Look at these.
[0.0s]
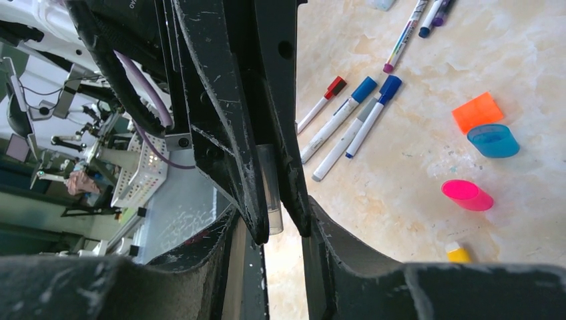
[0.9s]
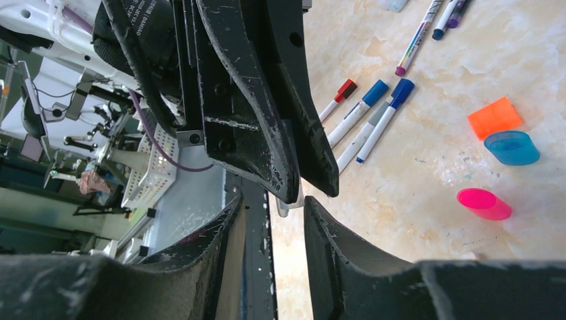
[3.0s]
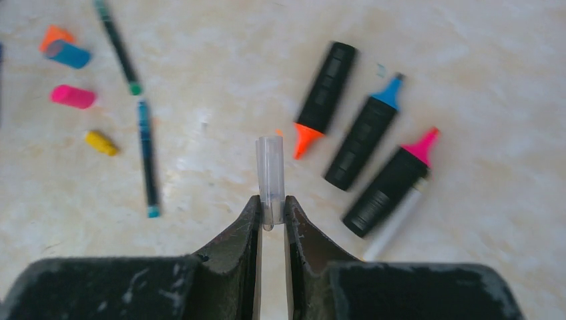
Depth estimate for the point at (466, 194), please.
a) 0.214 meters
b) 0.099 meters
a) 0.214 meters
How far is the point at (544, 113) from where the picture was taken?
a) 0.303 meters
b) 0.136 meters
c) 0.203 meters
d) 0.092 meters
c) 0.203 meters
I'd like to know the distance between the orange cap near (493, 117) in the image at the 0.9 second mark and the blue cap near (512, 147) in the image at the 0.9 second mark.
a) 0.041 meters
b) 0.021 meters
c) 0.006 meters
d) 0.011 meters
a) 0.041 meters
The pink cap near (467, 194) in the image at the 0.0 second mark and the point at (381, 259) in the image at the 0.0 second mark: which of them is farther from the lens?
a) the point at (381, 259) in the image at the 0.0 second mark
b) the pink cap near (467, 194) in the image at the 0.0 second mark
b) the pink cap near (467, 194) in the image at the 0.0 second mark
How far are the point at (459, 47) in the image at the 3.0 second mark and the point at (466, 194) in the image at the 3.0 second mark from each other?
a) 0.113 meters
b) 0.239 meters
a) 0.113 meters
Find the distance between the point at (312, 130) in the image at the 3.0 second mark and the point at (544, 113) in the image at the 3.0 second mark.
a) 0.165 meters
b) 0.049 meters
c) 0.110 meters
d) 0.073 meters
a) 0.165 meters
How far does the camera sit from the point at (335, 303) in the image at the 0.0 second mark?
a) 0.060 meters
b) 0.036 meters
a) 0.060 meters
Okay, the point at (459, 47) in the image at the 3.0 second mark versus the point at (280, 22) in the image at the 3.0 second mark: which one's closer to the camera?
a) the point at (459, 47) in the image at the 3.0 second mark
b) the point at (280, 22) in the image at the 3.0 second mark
a) the point at (459, 47) in the image at the 3.0 second mark
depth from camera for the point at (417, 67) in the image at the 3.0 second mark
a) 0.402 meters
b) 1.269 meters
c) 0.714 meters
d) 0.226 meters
d) 0.226 meters
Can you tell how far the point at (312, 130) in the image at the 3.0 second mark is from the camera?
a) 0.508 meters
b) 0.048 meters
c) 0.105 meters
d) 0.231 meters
d) 0.231 meters
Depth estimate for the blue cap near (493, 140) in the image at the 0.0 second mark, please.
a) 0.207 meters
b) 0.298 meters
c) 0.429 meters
a) 0.207 meters
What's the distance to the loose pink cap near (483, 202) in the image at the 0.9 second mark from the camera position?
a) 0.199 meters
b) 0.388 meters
a) 0.199 meters
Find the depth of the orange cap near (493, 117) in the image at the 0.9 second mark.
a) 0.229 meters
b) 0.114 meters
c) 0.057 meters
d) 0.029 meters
a) 0.229 meters
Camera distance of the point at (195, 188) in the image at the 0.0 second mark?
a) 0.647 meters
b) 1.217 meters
a) 0.647 meters
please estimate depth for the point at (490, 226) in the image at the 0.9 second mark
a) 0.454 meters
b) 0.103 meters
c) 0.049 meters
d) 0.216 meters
d) 0.216 meters
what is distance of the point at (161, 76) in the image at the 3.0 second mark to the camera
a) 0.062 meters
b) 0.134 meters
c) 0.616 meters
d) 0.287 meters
d) 0.287 meters
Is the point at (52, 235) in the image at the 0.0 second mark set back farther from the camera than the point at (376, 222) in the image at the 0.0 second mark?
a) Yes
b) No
a) Yes
